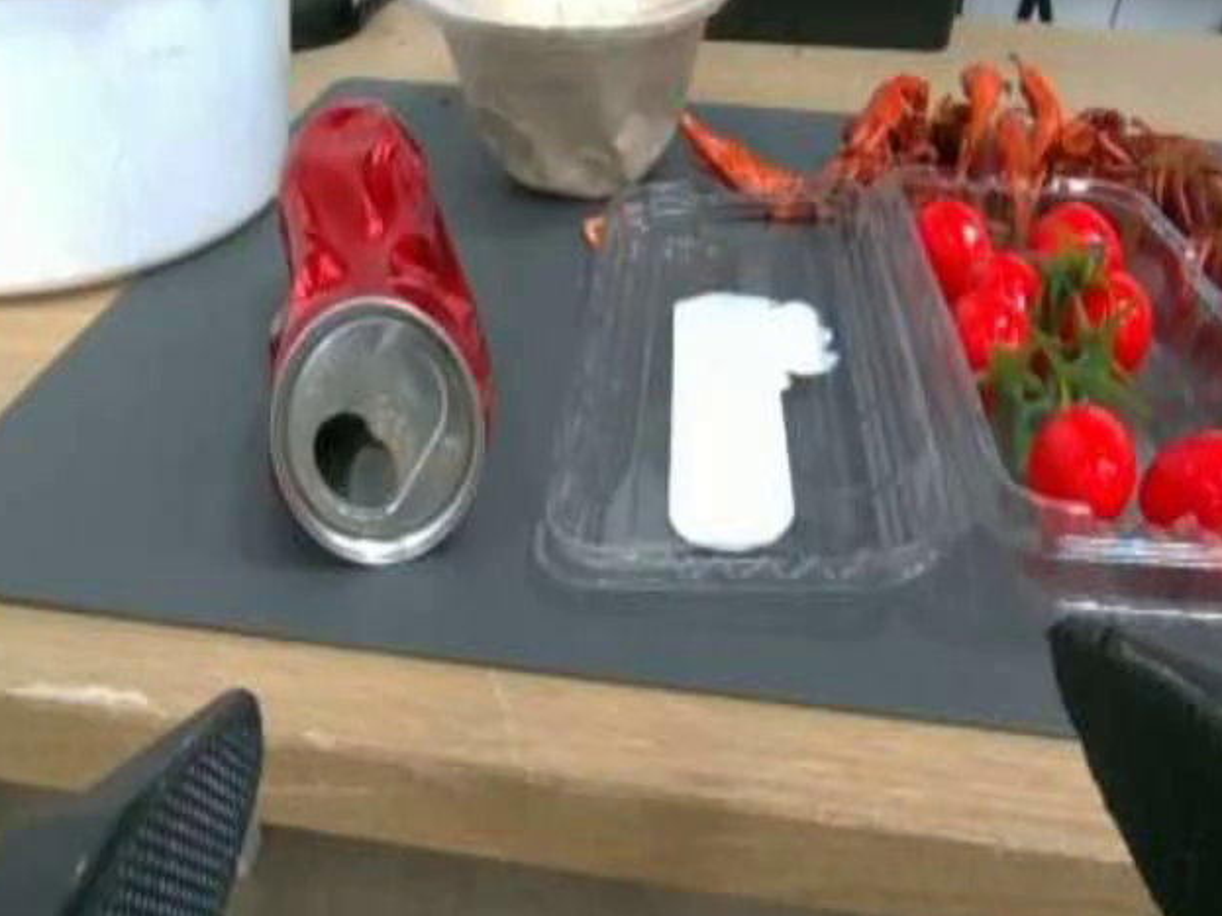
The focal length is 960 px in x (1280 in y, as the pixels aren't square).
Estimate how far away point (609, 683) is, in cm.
22.6
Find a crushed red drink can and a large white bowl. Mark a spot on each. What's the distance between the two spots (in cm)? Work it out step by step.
Crushed red drink can: pixel (377, 346), depth ≈ 23.3 cm
Large white bowl: pixel (12, 91), depth ≈ 31.7 cm
Gap in the image plane ≈ 16.1 cm
Depth gap = 31.7 - 23.3 = 8.4 cm
Total distance = √(gap in the image plane² + depth gap²) = √(16.1² + 8.4²) = 18.2 cm
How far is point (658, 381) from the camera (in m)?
0.313
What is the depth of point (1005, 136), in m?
0.389
